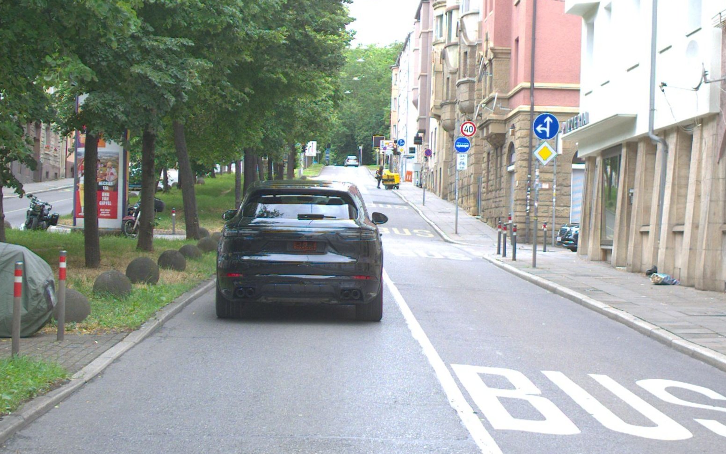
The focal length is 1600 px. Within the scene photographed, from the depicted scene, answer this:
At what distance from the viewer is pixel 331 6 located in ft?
107

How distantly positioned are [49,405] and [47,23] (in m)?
6.55

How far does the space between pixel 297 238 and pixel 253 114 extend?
77.0 feet

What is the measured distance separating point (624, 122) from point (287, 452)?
2694 cm

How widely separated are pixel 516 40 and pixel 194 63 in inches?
1544

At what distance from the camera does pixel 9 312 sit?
1563 cm

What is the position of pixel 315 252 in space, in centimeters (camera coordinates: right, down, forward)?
(-53, 29, 1784)

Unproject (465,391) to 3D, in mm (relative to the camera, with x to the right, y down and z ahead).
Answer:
(816, 1295, 12745)

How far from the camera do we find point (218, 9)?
24.1 m

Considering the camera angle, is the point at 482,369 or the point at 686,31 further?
the point at 686,31

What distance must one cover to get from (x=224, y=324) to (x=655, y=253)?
1679 centimetres

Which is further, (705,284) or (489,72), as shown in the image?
(489,72)

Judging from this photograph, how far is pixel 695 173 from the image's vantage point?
98.9 ft

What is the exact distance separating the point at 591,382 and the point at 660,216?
1994 cm

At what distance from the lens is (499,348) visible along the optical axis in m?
16.5

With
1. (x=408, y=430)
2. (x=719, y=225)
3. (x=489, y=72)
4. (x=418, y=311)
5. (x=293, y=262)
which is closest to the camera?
(x=408, y=430)

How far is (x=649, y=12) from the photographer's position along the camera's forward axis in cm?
3477

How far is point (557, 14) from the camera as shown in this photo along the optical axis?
56.1 m

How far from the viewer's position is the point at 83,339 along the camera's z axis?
1578 centimetres

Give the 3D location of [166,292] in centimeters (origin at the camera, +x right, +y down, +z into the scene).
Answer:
(-257, 85, 2096)

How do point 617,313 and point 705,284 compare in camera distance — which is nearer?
point 617,313

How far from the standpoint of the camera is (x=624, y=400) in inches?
501

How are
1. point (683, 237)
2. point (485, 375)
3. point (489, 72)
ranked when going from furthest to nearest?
point (489, 72) > point (683, 237) > point (485, 375)
